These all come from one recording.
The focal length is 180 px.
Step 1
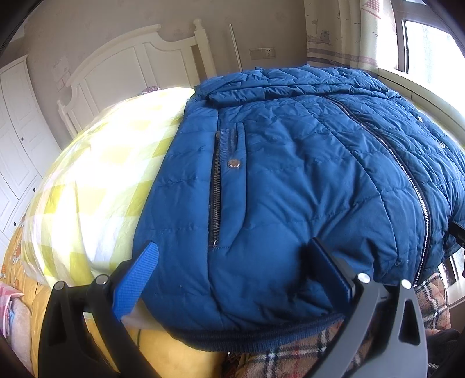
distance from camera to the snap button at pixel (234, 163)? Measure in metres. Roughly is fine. 0.17
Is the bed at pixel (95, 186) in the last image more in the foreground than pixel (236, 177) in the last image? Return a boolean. False
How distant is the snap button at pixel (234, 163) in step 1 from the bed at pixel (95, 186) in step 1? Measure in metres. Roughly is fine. 0.21
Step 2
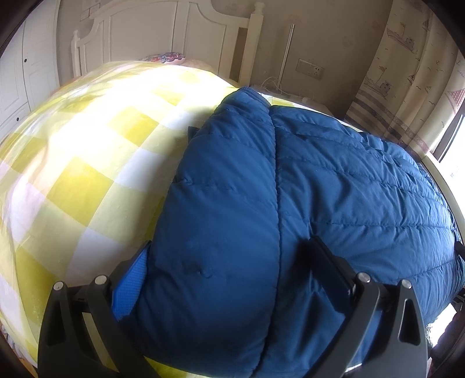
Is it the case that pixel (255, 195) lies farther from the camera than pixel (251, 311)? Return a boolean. True
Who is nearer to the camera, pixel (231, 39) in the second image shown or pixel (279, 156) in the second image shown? pixel (279, 156) in the second image shown
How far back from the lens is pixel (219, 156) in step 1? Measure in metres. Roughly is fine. 0.18
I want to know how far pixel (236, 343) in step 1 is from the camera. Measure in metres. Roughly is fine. 0.08
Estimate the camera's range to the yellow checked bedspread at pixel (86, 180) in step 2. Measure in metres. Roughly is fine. 0.13
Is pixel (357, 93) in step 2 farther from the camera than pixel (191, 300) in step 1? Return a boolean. True
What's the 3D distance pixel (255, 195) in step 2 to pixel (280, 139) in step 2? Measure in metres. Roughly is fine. 0.07
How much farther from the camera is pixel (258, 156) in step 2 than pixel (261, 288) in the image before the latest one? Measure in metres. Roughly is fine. 0.04
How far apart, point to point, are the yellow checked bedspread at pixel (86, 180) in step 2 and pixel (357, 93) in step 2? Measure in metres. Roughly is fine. 1.15
